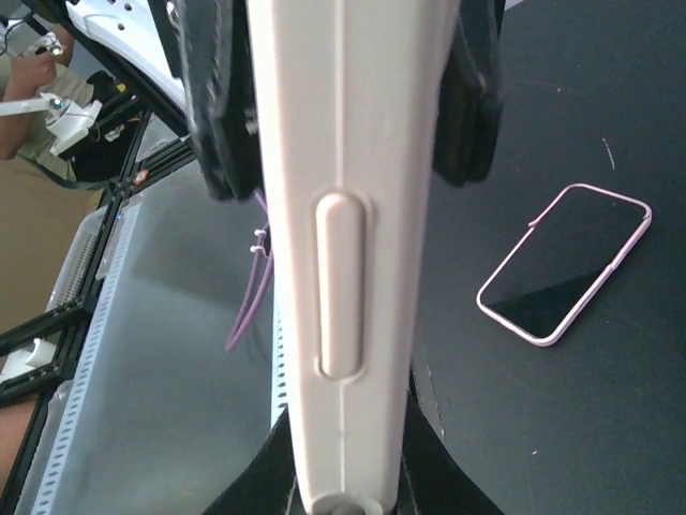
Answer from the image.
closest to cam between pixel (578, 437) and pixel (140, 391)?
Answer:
Pixel (578, 437) is the nearer one.
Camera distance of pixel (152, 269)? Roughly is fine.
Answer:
Roughly 69 cm.
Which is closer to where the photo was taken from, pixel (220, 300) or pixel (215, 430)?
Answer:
Pixel (215, 430) is closest.
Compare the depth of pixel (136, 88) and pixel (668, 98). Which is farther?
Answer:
Pixel (136, 88) is further.
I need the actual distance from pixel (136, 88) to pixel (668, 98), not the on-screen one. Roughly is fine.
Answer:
About 72 cm.
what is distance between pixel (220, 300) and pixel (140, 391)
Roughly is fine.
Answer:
The distance is about 16 cm.
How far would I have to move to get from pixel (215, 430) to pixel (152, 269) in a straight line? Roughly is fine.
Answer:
Estimated: 34 cm.
